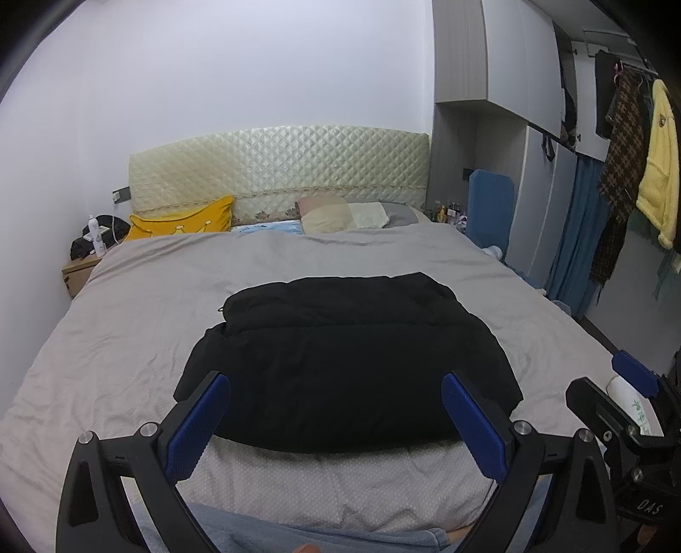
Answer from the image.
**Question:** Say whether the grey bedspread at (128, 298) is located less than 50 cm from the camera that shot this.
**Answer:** No

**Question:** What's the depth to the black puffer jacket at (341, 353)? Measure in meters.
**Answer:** It's about 0.322 m away.

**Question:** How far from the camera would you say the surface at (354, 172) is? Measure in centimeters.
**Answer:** Depth: 137.2 cm.

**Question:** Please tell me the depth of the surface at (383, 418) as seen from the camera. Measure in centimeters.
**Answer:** It's about 27.8 cm away.

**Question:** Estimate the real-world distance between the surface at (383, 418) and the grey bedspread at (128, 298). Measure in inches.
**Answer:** Around 35.0 in.

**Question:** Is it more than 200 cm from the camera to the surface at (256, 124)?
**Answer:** No

